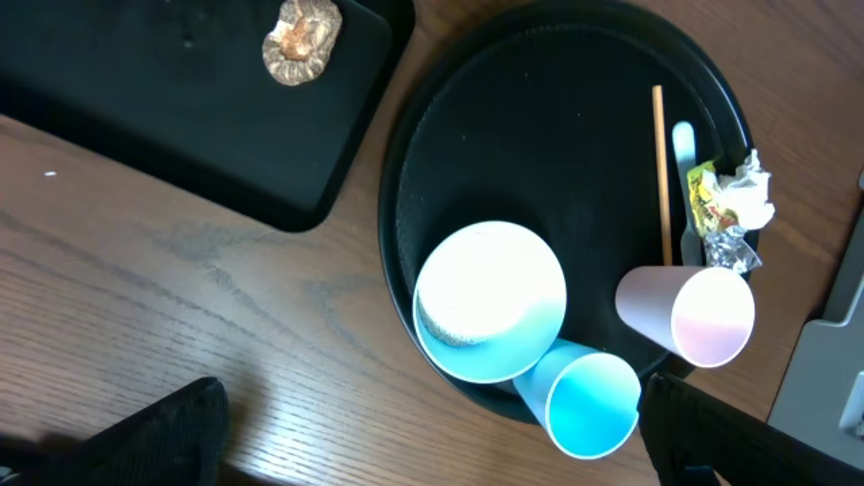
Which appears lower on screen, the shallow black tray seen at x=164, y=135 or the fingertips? The fingertips.
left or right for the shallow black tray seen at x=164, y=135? Left.
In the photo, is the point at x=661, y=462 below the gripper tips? Yes.
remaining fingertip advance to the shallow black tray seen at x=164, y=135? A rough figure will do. Around 23 centimeters.
